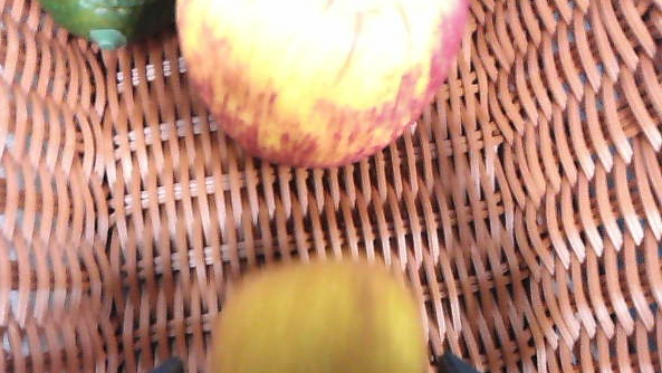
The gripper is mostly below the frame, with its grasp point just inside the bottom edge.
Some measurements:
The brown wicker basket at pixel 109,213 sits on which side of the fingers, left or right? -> left
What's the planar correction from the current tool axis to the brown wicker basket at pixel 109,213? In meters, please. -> left by 0.066, up by 0.024
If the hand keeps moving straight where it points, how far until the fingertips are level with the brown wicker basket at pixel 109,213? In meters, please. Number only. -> 0.051
